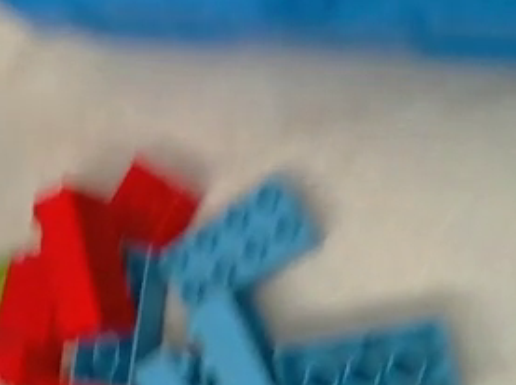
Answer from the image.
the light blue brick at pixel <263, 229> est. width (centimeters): 3
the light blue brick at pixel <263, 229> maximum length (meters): 0.06
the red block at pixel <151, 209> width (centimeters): 4
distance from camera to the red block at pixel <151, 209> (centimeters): 33
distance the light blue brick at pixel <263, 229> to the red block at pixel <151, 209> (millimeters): 54
